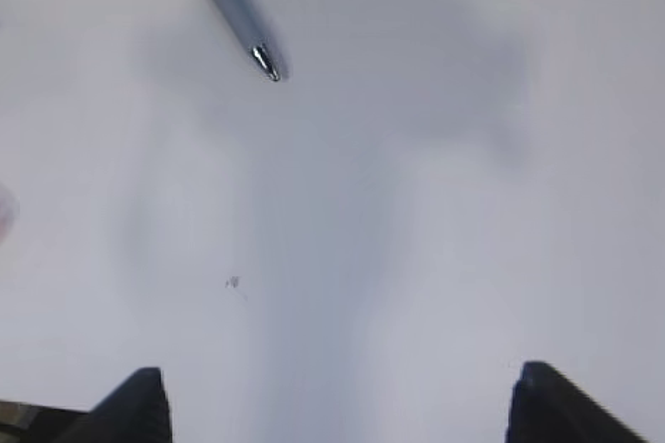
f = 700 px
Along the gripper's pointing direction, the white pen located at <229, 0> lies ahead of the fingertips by 0.226 meters.
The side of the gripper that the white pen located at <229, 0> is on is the left.
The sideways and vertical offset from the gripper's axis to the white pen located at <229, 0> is 0.042 meters to the left and 0.040 meters up.
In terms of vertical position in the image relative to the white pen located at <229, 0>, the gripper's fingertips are further down.
